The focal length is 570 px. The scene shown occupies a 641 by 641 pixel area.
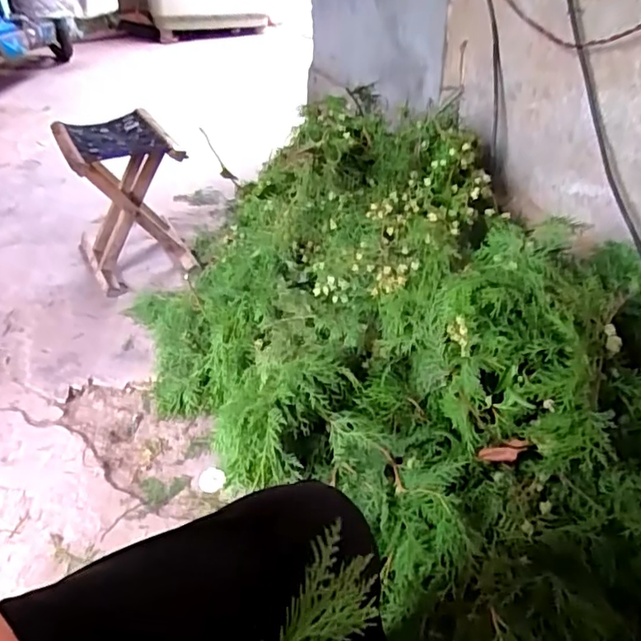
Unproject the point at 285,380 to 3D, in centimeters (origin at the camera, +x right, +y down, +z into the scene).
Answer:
(-6.0, 10.3, 98.5)

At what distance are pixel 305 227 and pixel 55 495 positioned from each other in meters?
0.614

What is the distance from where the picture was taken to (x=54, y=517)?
0.878 m

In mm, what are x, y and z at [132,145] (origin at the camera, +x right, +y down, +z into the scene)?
(-425, -396, 1297)

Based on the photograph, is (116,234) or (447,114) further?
(116,234)

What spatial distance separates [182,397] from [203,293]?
222 mm

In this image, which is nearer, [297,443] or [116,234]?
[297,443]

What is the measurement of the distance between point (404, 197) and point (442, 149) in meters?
0.120

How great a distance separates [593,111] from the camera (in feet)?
3.355

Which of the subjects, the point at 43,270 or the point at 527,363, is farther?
the point at 43,270

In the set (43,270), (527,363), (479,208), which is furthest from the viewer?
(43,270)

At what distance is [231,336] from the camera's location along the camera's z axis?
1069 mm

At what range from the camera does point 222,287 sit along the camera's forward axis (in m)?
1.171

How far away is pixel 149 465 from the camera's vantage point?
3.188 ft

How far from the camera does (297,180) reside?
3.353ft

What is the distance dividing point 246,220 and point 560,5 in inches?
30.53

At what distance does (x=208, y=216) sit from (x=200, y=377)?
66.7 cm

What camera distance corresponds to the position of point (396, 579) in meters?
0.673

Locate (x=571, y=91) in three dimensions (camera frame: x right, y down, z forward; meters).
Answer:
(0.449, -0.411, 1.028)

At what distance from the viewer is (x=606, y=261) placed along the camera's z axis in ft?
3.197

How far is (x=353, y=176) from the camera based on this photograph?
105.7cm

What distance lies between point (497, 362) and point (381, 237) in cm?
33.5

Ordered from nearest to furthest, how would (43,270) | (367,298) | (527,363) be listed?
1. (527,363)
2. (367,298)
3. (43,270)
